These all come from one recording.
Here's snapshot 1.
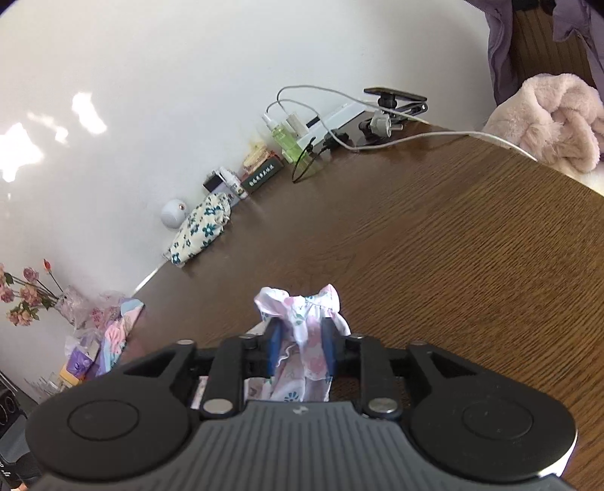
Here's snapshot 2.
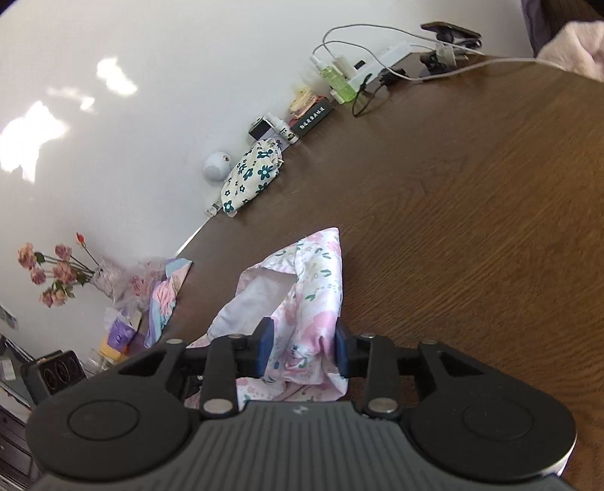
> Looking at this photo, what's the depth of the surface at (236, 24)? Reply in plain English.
Close to 19.9 inches.
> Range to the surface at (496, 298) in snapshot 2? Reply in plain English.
Approximately 4.6 inches.
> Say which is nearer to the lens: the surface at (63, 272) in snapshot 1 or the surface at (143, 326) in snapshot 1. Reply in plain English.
the surface at (143, 326) in snapshot 1
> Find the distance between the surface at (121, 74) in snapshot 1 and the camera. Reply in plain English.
It's 21.0 inches away.
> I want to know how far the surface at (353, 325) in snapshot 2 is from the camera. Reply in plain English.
About 7.1 inches from the camera.
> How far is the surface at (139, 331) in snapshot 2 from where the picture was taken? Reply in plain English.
29.3 inches.
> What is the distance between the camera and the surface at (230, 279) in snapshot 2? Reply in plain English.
Roughly 15.6 inches.
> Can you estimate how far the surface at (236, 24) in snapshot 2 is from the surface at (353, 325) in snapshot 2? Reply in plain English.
That's roughly 28.4 inches.
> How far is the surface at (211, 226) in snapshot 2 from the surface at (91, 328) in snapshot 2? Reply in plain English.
About 49.6 inches apart.
